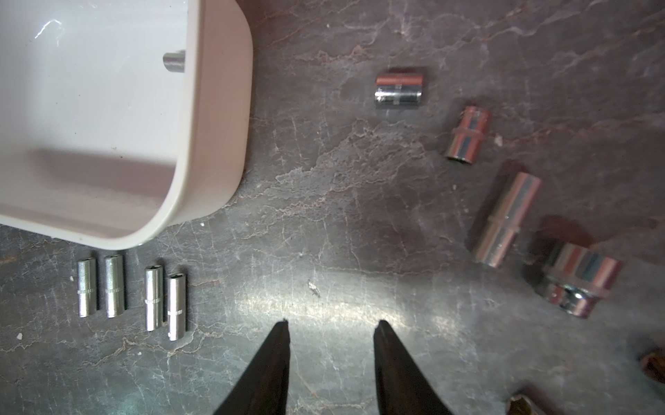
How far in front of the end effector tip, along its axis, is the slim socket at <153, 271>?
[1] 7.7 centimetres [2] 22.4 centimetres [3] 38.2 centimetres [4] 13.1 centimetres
1
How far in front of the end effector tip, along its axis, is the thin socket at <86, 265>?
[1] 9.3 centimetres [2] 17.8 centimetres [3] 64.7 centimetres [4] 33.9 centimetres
1
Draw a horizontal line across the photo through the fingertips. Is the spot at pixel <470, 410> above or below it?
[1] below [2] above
1
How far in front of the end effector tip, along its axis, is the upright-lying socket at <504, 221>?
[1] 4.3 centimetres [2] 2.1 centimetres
1
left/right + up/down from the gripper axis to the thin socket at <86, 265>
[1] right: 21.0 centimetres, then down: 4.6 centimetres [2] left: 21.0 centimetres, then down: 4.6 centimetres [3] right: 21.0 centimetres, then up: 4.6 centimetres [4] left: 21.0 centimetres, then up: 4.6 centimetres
2
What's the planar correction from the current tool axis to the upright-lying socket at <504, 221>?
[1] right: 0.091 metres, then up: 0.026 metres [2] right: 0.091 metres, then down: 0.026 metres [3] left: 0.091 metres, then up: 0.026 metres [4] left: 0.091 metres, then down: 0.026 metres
1
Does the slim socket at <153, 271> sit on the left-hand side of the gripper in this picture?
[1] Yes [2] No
1
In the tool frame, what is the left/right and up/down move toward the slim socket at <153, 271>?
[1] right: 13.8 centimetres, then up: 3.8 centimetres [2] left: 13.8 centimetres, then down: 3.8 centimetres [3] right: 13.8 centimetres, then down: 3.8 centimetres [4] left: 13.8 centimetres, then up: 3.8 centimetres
2
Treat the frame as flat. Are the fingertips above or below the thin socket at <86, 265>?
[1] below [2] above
1
